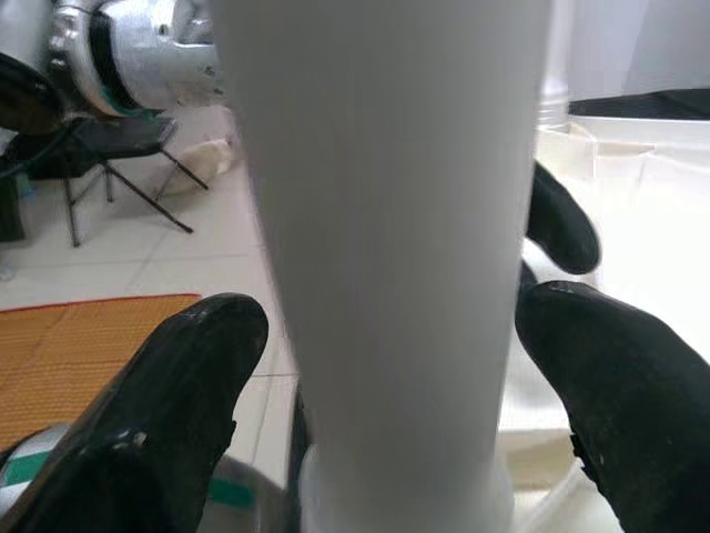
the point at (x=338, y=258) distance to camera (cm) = 7
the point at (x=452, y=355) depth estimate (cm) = 8
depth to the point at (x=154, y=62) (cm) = 24
